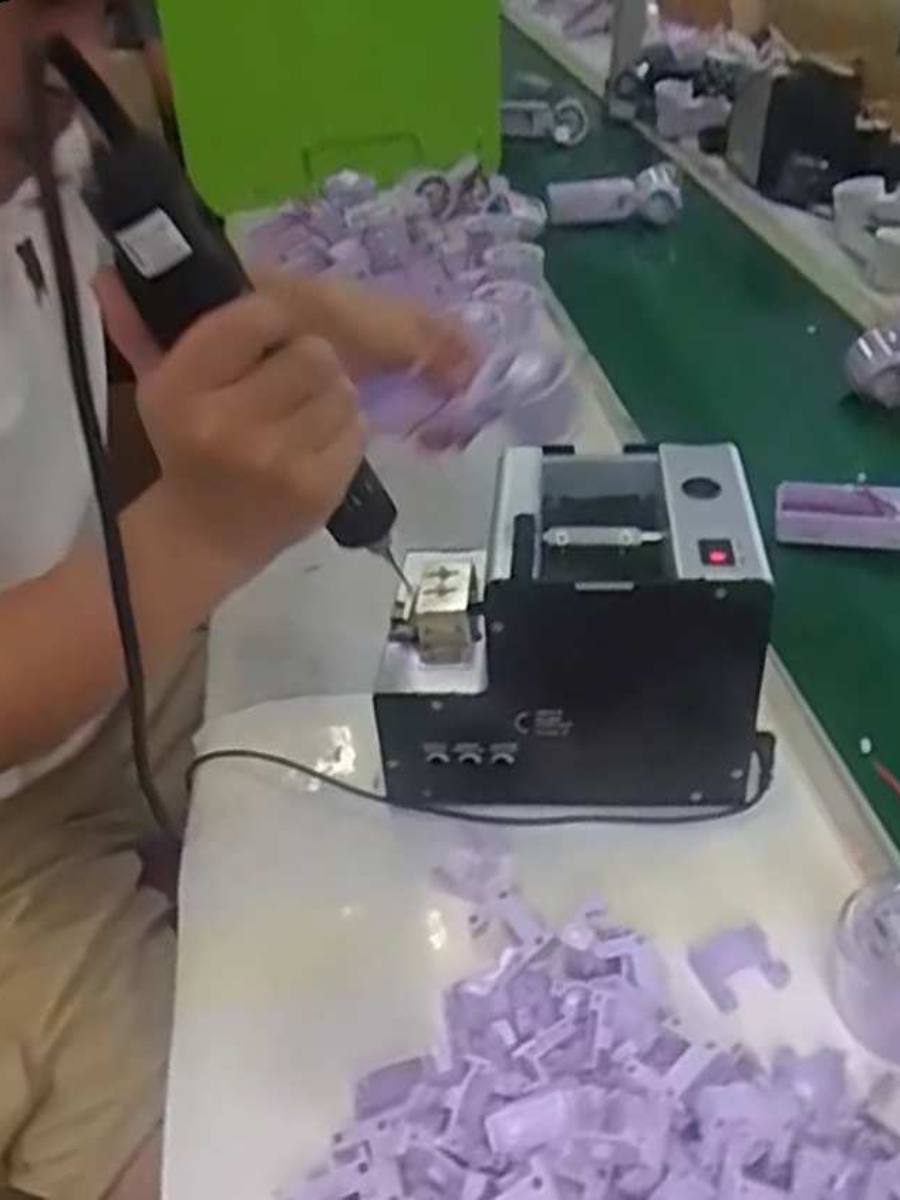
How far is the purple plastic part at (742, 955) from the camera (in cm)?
45.8
